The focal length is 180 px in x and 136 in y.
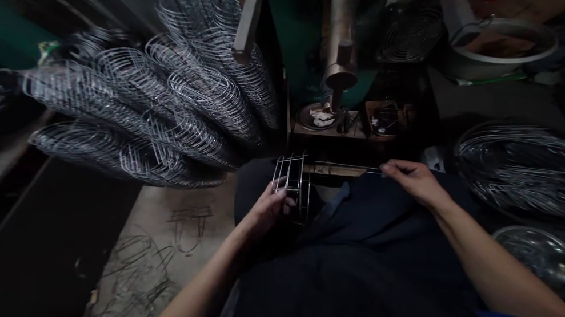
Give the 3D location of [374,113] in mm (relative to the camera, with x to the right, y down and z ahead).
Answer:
(450, -286, 810)

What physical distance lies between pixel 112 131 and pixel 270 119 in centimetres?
59.7

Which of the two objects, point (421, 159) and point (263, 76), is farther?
point (421, 159)

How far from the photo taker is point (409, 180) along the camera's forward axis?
0.977 feet

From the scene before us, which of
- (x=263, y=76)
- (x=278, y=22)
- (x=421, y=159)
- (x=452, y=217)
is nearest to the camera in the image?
(x=452, y=217)

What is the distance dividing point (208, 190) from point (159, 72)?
79.7 cm

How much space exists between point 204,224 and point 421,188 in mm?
1080

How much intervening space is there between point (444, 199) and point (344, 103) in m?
0.709

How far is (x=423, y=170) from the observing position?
29.9cm

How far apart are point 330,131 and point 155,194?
112.0 cm

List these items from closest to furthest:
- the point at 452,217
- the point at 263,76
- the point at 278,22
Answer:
the point at 452,217, the point at 278,22, the point at 263,76

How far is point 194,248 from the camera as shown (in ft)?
3.338

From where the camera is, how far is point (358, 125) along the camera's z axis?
826 mm

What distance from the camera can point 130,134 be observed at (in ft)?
2.479

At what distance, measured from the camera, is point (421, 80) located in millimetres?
676

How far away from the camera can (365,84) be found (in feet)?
2.229

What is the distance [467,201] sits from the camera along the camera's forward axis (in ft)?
1.683

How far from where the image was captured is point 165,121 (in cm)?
63.9

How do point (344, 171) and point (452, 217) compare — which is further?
point (344, 171)

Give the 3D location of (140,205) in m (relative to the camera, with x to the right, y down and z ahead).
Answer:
(-0.842, 0.364, 1.192)

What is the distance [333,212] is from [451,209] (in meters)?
0.300

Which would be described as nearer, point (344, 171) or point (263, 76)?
point (263, 76)

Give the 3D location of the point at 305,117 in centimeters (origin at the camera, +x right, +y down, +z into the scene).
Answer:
(10.8, -25.2, 79.6)
